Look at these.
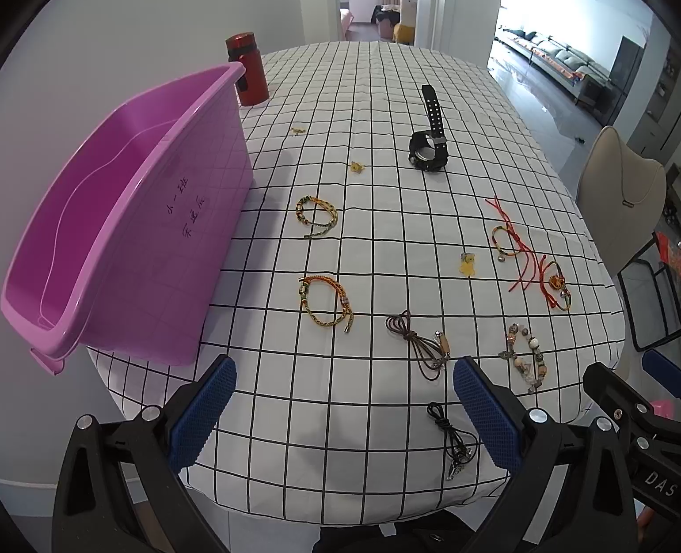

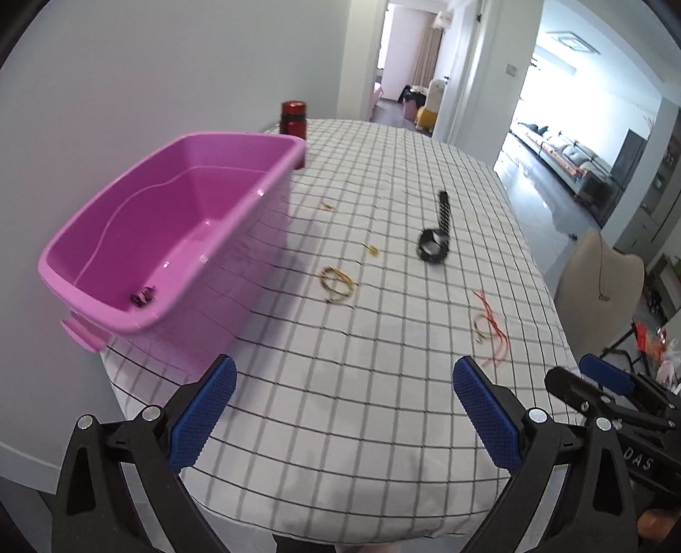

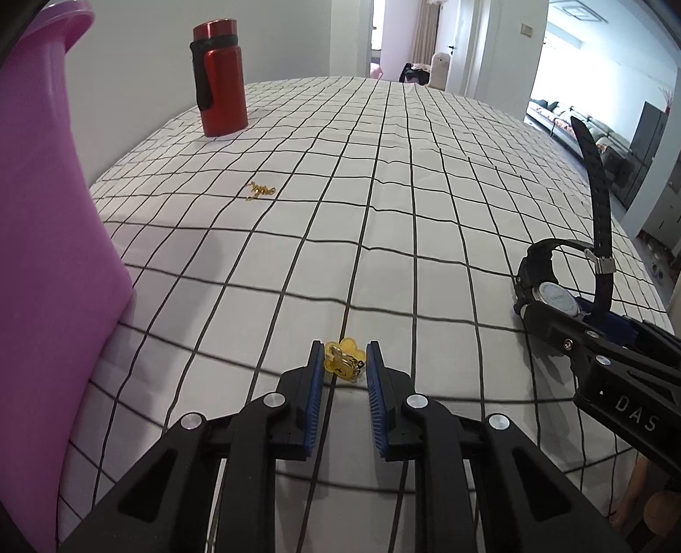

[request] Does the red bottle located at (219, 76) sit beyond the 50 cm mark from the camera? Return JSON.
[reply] {"value": false}
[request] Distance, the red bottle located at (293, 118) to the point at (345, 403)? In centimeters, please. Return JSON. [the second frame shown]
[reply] {"value_cm": 61.6}
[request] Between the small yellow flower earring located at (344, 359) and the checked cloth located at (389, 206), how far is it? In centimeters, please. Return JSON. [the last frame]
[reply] {"value_cm": 13.8}
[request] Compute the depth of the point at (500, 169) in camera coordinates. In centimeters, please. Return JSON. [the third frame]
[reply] {"value_cm": 29.0}
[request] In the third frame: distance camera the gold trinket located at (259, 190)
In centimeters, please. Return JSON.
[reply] {"value_cm": 22.6}
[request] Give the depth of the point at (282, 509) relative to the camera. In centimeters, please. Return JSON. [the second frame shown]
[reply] {"value_cm": 20.8}
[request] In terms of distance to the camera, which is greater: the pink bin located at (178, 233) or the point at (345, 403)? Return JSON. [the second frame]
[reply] {"value": "pink bin located at (178, 233)"}
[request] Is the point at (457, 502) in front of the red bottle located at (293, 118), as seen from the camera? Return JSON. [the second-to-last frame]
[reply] {"value": true}
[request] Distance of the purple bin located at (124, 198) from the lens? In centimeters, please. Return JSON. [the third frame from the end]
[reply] {"value_cm": 12.9}
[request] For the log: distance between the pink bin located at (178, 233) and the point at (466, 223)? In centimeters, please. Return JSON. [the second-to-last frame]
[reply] {"value_cm": 63.1}
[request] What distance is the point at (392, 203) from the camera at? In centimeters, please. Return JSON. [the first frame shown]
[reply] {"value_cm": 35.2}
